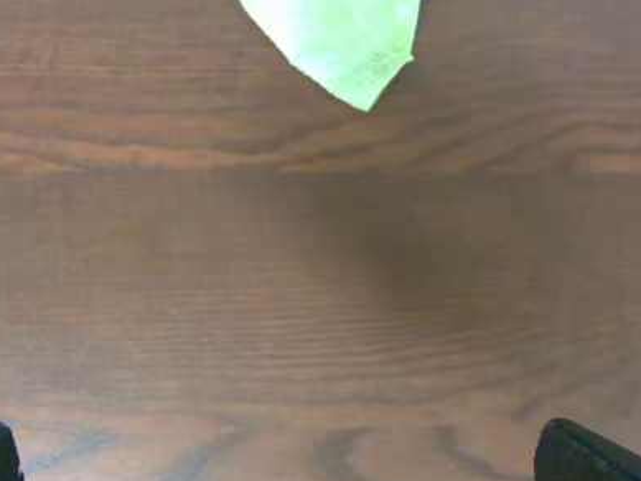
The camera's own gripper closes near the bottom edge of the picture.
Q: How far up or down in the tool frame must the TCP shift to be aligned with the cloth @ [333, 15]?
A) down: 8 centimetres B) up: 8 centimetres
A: B
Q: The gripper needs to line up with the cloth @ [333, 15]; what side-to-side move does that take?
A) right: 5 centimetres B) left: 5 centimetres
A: A
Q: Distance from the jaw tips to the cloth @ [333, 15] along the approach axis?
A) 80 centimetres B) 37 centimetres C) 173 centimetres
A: B
